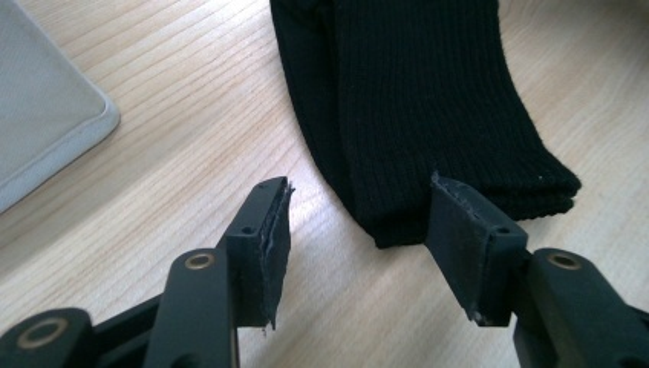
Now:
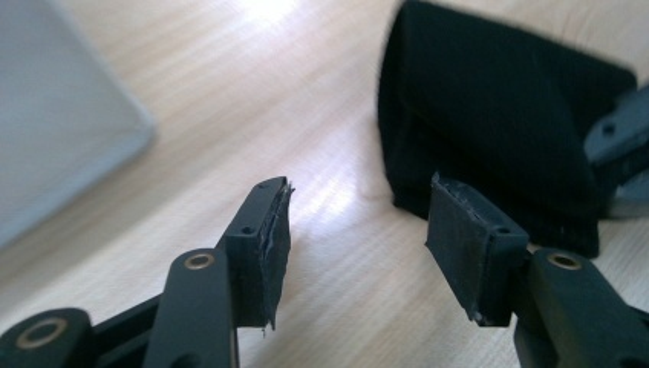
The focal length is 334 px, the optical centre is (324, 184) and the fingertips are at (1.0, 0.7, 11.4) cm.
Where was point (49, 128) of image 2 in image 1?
[9, 113]
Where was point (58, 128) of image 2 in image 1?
[19, 113]
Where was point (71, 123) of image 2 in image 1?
[31, 109]
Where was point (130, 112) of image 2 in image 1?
[95, 100]
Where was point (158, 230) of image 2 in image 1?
[126, 210]
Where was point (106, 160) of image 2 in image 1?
[72, 146]
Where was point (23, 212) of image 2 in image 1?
out of view
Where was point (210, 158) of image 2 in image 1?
[175, 141]
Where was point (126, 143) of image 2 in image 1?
[92, 130]
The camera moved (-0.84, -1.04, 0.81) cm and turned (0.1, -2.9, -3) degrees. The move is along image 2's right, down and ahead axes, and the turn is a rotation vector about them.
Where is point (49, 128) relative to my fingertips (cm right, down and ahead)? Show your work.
Match in image 1: (9, 113)
Lens distortion: small
Without the rotation = (9, 113) rotated by (-0.1, 2.9, 3) degrees = (43, 101)
Parallax in y = 101 − 128 = -27 px
Pixels from centre = 101 − 184 = -83 px
Depth = (focal length × move down − pixels from centre × move ahead) / parallax = (334 × (-1.04) − (-83) × 0.81) / (-27) = (-347.36 − (-67.23)) / (-27) = -280.13 / (-27) = 10.4 cm
Right of the camera = (x − centre x) × depth / focal length = (49 − 324) × 10.4 / 334 = -8.6 cm
Down from the camera = (y − centre y) × depth / focal length = (128 − 184) × 10.4 / 334 = -1.7 cm
Offset = (right, down, depth) − fingertips = (-8.6, -1.7, 10.4) − (1.0, 0.7, 11.4) = (-9.6, -2.4, -1.0) cm
Between the fingers? no
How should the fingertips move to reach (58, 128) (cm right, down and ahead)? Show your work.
Match in image 1: (19, 113)
Lens distortion: small
Without the rotation = (19, 113) rotated by (-0.1, 2.9, 3) degrees = (53, 102)
Parallax in y = 102 − 128 = -26 px
Pixels from centre = 102 − 184 = -82 px
Depth = (focal length × move down − pixels from centre × move ahead) / parallax = (334 × (-1.04) − (-82) × 0.81) / (-26) = (-347.36 − (-66.42)) / (-26) = -280.94 / (-26) = 10.8 cm
Right of the camera = (x − centre x) × depth / focal length = (58 − 324) × 10.8 / 334 = -8.6 cm
Down from the camera = (y − centre y) × depth / focal length = (128 − 184) × 10.8 / 334 = -1.8 cm
Offset = (right, down, depth) − fingertips = (-8.6, -1.8, 10.8) − (1.0, 0.7, 11.4) = (-9.6, -2.5, -0.6) cm
Between the fingers? no
